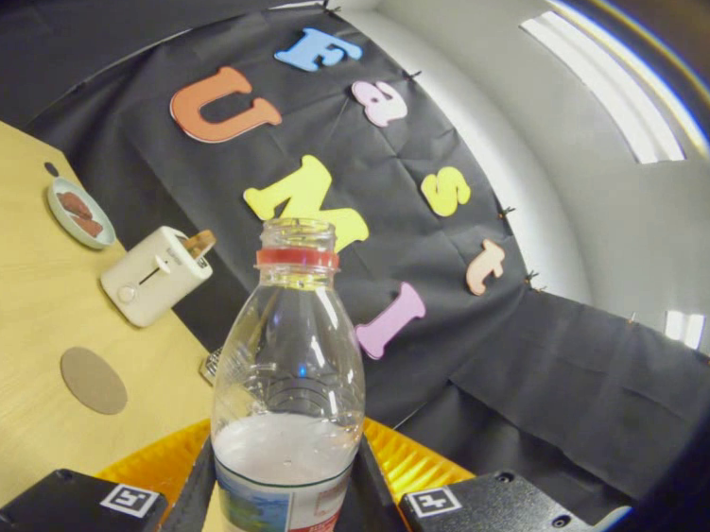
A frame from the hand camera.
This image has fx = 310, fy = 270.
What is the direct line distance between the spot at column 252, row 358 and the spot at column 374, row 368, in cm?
Approx. 100.9 centimetres
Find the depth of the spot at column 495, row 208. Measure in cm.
Approx. 138.1 centimetres
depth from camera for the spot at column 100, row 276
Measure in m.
Approx. 0.367 metres
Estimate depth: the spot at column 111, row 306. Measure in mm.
Approx. 369 millimetres
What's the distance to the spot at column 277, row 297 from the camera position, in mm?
Approx. 104 millimetres
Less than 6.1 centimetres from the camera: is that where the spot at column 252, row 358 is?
Nope
